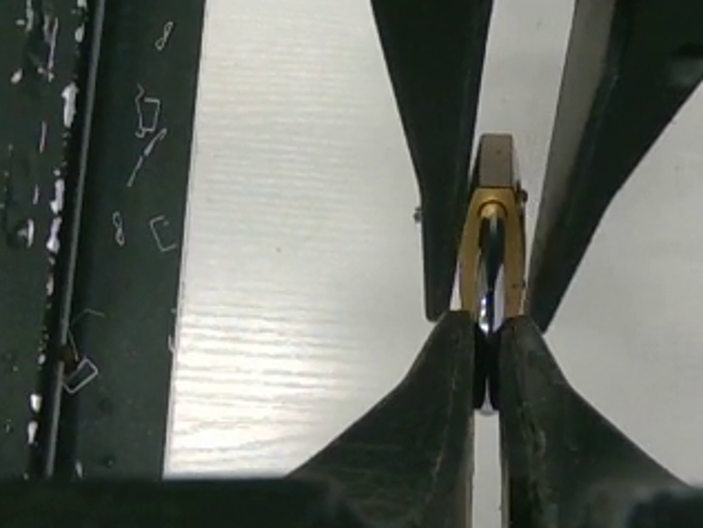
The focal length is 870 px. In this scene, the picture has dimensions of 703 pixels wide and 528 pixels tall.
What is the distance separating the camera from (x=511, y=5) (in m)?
0.344

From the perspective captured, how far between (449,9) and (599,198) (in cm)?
5.1

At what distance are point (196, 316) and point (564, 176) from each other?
0.198 meters

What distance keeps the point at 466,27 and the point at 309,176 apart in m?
0.206

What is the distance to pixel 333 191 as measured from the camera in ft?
1.106

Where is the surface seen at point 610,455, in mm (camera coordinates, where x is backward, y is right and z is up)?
(-84, 26, -19)

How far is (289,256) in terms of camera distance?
1.098 ft

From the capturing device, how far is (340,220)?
0.336 meters

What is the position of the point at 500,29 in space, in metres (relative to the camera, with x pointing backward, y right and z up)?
(-0.343, 0.060, 0.095)

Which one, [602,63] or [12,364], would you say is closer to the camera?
[602,63]

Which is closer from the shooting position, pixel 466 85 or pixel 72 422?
pixel 466 85

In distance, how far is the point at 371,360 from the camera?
12.98 inches

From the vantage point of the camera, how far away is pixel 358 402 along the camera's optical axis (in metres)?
0.328

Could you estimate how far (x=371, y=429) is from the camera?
9.6 centimetres

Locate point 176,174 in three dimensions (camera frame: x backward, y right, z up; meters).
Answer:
(-0.341, -0.065, 0.034)

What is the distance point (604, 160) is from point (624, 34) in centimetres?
2.8

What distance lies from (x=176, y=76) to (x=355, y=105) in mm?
70

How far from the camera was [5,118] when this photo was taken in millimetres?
341

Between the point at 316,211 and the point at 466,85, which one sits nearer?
the point at 466,85

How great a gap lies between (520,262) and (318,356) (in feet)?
0.580

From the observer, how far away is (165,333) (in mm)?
336
